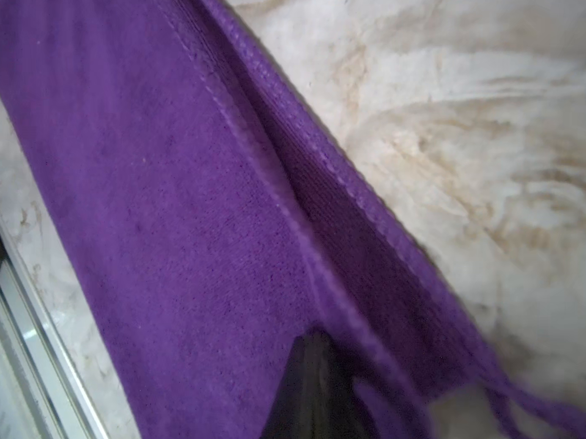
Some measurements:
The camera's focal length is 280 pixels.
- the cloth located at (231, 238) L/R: left
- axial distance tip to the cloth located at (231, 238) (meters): 0.03
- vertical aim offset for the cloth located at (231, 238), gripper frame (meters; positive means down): -0.02
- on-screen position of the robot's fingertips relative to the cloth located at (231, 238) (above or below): below
